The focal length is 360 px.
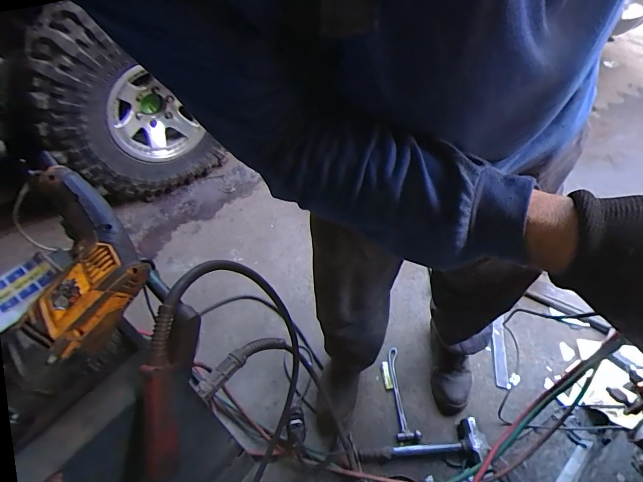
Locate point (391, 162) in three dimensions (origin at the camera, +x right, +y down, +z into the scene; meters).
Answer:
(0.053, -0.061, 0.275)

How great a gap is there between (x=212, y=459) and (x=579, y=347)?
123.4cm

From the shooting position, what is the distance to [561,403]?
1.05 meters

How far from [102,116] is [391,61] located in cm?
140.9

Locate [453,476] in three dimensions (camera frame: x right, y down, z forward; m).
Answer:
(0.343, 0.613, 0.932)

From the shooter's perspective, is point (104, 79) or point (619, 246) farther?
point (104, 79)

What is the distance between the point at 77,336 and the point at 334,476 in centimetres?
77.4

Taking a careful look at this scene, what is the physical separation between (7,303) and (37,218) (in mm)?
281

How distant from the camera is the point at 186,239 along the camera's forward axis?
1.60 m

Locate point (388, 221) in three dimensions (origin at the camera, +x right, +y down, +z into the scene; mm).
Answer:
(53, -15, 285)

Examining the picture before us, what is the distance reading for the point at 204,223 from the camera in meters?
1.68

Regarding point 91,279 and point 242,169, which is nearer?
point 91,279

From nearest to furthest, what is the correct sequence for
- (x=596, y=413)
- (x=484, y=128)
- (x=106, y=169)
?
(x=484, y=128) → (x=596, y=413) → (x=106, y=169)

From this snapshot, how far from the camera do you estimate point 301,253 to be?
59.99 inches

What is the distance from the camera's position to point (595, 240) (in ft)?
0.68

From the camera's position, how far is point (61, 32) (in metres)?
1.16

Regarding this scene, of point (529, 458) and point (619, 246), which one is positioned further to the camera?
point (529, 458)

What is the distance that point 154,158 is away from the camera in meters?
1.65

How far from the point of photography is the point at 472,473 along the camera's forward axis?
92.5 cm

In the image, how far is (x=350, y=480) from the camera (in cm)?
92.2

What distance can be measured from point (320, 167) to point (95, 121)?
1418mm

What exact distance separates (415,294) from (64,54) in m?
1.47

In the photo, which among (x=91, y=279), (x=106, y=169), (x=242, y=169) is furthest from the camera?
(x=242, y=169)
